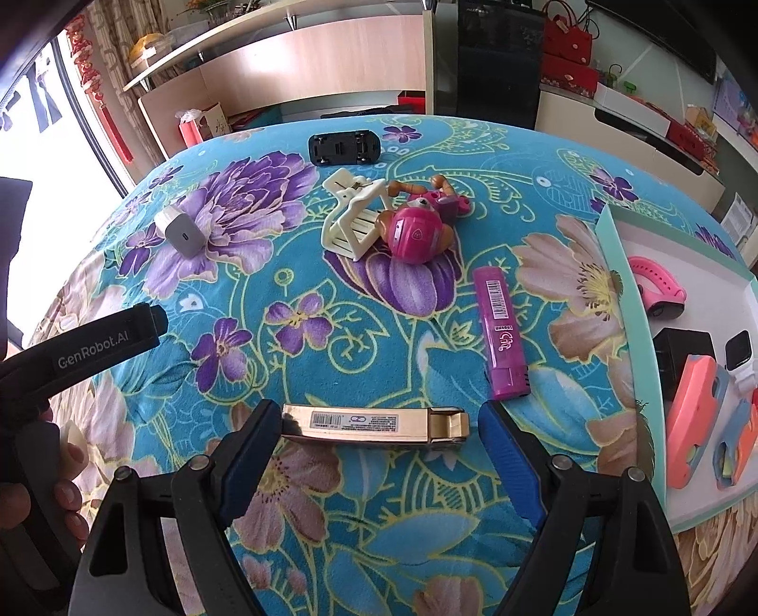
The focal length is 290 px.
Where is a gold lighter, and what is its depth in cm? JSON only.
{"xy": [435, 426], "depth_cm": 11.3}
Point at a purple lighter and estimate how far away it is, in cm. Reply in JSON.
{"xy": [509, 373], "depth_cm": 12.9}
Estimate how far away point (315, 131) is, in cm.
30.5
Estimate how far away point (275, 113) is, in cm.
125.3
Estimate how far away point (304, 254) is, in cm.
19.4
